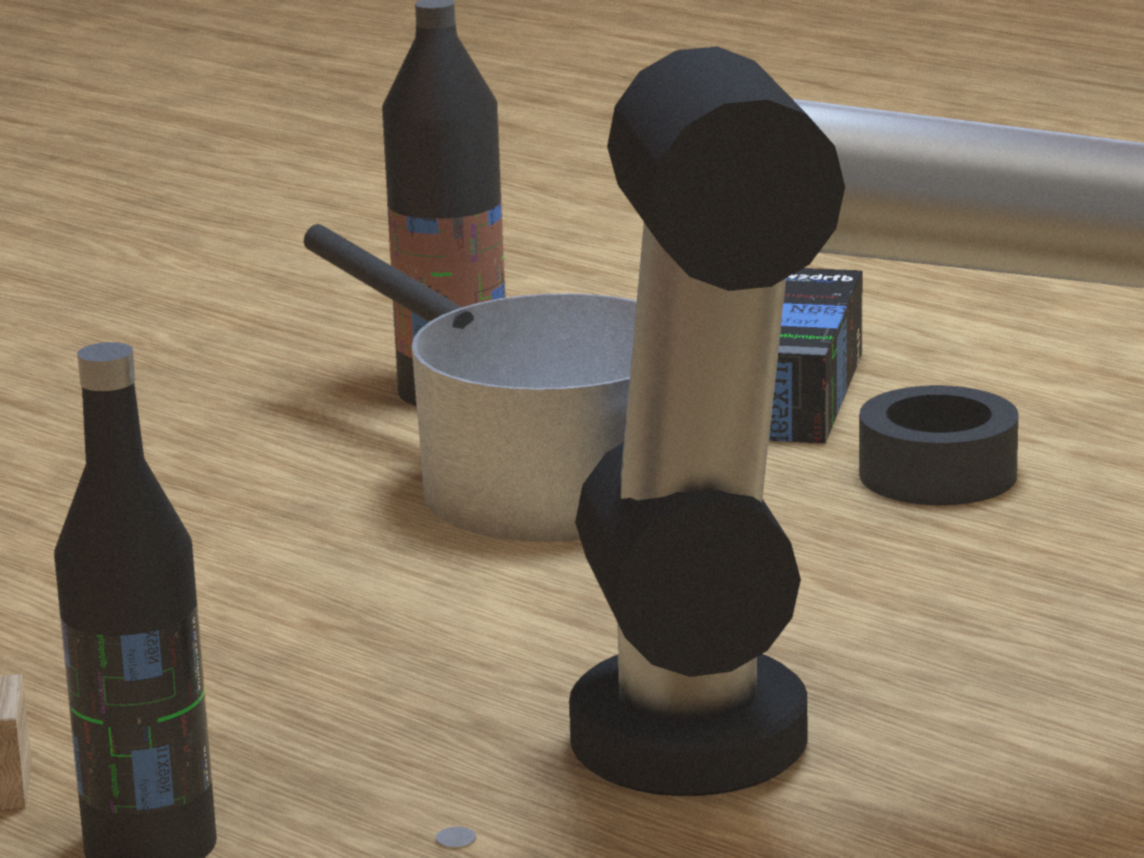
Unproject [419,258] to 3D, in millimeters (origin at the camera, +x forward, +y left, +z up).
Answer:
(2379, 116, 130)

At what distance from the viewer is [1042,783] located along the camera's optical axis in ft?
5.992

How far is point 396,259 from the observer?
2398mm

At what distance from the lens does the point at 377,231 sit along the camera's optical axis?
284.6 centimetres

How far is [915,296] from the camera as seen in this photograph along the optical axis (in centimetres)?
263.1

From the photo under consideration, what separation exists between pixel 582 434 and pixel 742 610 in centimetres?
37.6

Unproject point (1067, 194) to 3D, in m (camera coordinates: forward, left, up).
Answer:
(1.773, -0.281, 0.133)

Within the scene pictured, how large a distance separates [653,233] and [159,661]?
359 millimetres

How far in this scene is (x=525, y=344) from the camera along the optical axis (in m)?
2.325

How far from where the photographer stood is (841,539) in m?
2.165

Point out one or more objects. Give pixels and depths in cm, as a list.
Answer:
- bottle [441,177]: 235.1 cm
- box [816,352]: 230.7 cm

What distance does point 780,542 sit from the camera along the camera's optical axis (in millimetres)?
1785

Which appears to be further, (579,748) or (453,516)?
(453,516)

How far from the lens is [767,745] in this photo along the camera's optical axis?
5.991 ft

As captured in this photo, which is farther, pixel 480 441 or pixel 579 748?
pixel 480 441

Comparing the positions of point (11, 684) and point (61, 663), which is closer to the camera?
point (11, 684)

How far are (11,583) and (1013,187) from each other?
0.775 meters

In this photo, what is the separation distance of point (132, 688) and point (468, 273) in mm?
737
